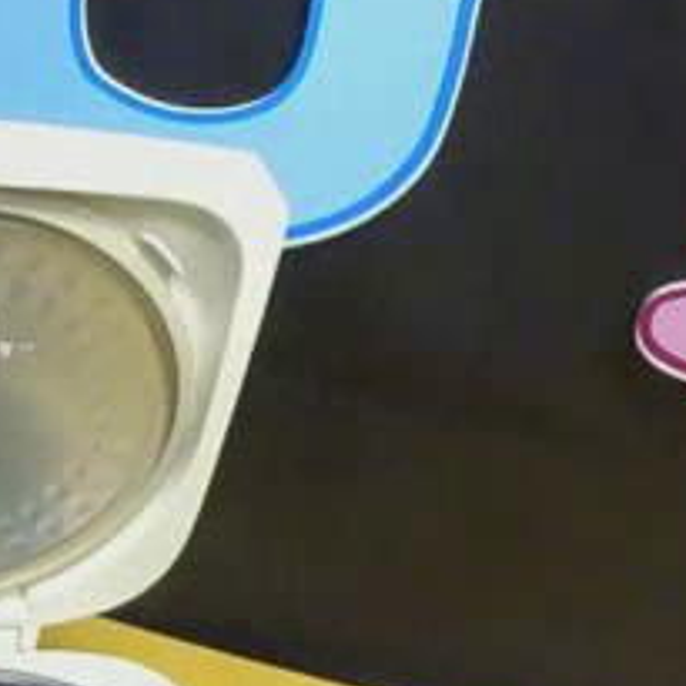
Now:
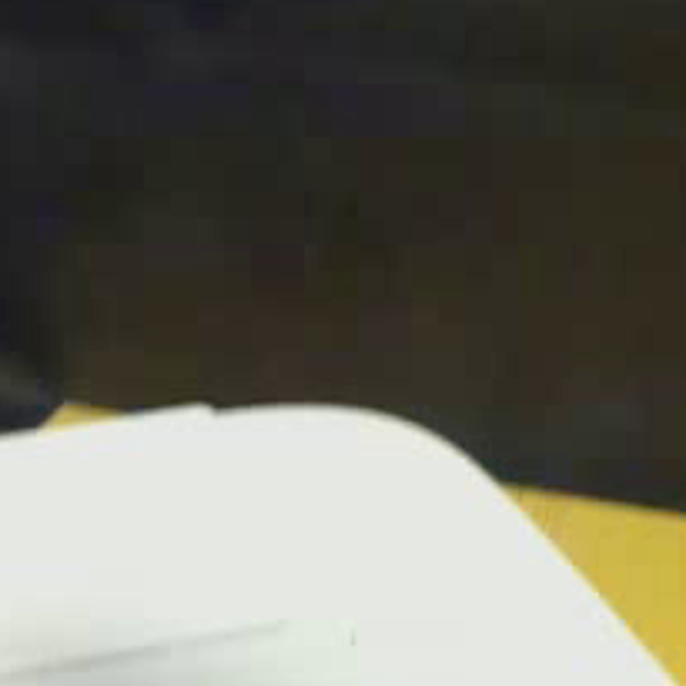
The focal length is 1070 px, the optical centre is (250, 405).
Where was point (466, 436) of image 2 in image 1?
[198, 615]
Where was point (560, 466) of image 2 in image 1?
[275, 647]
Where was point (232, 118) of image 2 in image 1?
hidden
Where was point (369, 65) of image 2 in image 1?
hidden
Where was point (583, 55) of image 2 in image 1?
[323, 358]
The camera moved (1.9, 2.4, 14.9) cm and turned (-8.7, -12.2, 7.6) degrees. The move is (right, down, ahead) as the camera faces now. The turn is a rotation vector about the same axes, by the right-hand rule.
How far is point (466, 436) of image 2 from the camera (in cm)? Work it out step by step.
Same point in image 1: (198, 615)
Lens distortion: too large to triangulate
Depth ≈ 53.0 cm
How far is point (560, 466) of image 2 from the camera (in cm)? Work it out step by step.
Same point in image 1: (275, 647)
Lens distortion: too large to triangulate
Depth ≈ 52.3 cm
